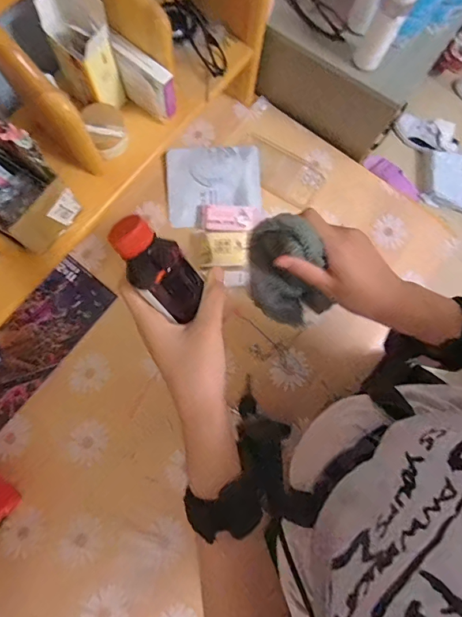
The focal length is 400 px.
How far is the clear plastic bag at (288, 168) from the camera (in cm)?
69.4
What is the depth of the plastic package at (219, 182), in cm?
67.5
